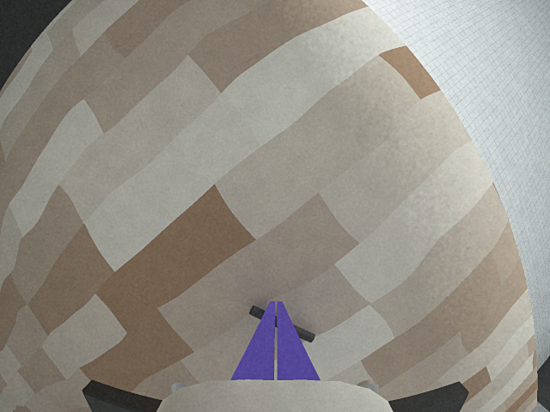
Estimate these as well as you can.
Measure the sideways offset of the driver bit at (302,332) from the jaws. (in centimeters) That's 1.3 cm right.
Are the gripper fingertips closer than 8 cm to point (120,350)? no
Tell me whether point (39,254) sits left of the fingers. yes
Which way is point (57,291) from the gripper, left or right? Looks like left.
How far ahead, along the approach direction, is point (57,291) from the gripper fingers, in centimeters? Approx. 0.5 cm.
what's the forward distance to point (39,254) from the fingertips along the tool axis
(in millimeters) Roughly 5 mm.
